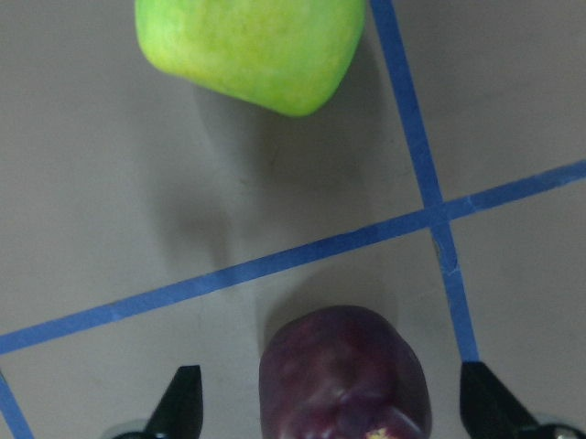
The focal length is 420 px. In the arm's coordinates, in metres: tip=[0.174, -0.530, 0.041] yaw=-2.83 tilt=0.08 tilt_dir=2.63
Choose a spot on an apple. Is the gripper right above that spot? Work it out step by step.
Apple: at (279, 55)
Where the gripper would land: (328, 373)
Offset right in the picture: about -0.015 m
Offset up in the picture: about 0.112 m
Picture right, in the arm's axes = (cos(yaw), sin(yaw)) = (cos(-2.83), sin(-2.83)) = (-0.952, -0.307)
Picture up, in the arm's axes = (-sin(yaw), cos(yaw)) = (0.307, -0.952)
Move = offset right * picture right + offset up * picture up = -0.015 * (-0.952, -0.307) + 0.112 * (0.307, -0.952) = (0.049, -0.102) m
Goal = tip + move = (0.174, -0.530) + (0.049, -0.102) = (0.223, -0.632) m
Distance to move = sqrt(0.049^2 + (-0.102)^2) = 0.113 m
Lined up (within 0.02 m)? 0.113 >= 0.02, so no
